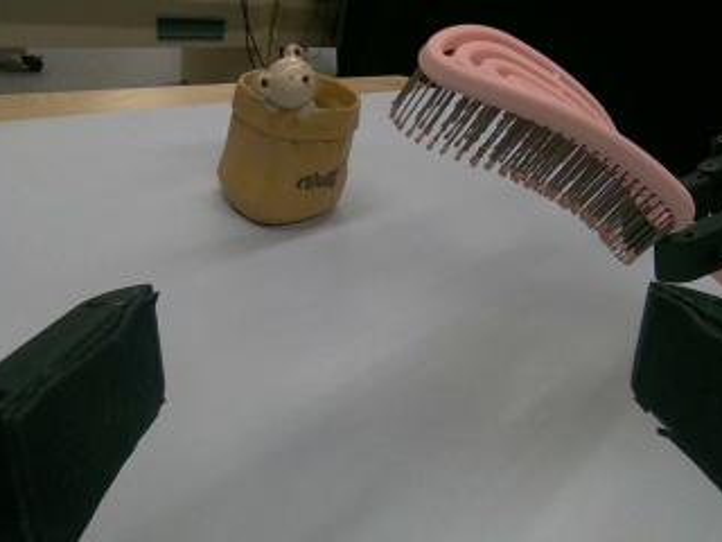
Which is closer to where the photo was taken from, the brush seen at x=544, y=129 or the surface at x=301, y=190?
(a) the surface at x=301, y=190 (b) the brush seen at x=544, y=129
b
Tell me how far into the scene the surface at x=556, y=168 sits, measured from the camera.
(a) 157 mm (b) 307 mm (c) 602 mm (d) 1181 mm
a
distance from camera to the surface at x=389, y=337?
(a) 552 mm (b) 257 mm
b
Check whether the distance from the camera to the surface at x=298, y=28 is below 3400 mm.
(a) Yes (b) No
a
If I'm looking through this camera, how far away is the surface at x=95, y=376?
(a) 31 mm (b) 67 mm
b
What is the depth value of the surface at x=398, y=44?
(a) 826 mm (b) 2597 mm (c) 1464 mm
c
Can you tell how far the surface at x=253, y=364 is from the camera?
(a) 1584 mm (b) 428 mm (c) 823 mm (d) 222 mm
d
